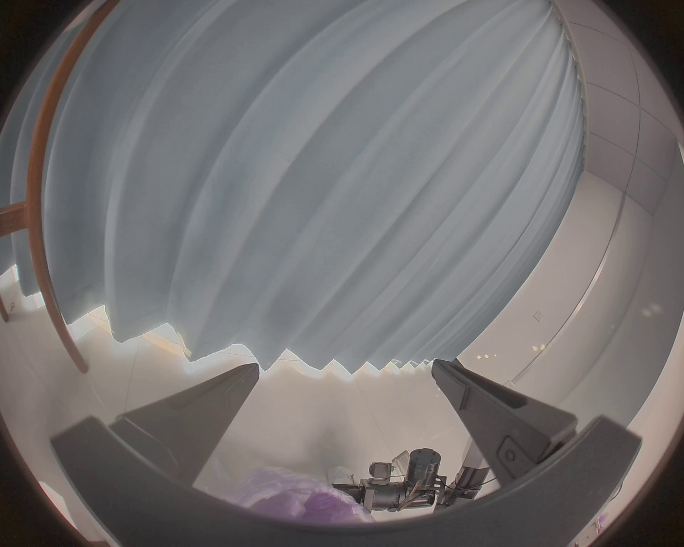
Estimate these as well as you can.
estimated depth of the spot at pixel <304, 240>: 16 inches
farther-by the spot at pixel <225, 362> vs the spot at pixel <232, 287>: 5 inches
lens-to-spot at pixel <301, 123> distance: 8 inches
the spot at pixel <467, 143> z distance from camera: 14 inches
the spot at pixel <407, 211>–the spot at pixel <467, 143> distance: 10 inches
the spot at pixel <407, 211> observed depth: 18 inches
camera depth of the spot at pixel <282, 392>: 20 inches
